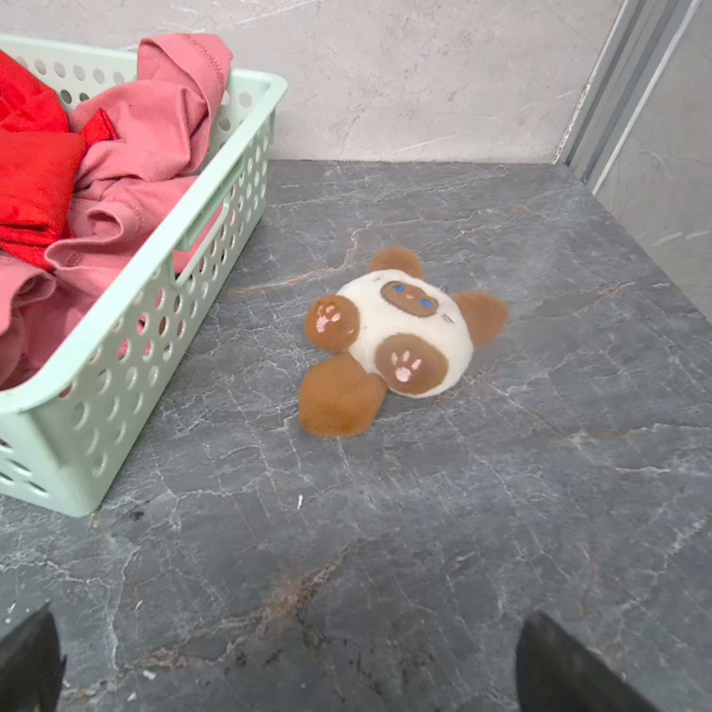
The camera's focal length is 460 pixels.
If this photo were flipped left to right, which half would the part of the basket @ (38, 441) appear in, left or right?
right
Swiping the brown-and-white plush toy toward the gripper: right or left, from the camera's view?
left
